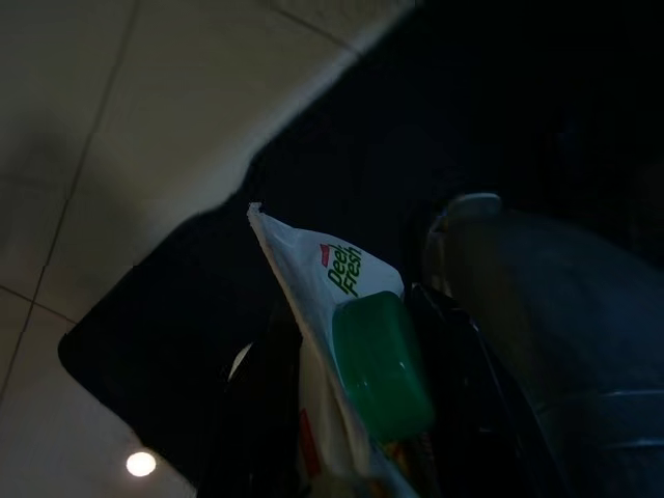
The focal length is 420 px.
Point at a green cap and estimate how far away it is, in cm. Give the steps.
Pixel: (377, 350)
Edge pixels: (363, 297), (398, 439)
Size in the image = √((398 − 363)² + (439 − 297)²) = 146 px
Physical size ≈ 2.6 cm
Depth = focal length × physical size / size in the image = 420 × 2.6 / 146 = 7.5 cm
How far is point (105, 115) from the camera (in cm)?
69.7
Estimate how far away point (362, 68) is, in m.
0.623
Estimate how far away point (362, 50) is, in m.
0.619
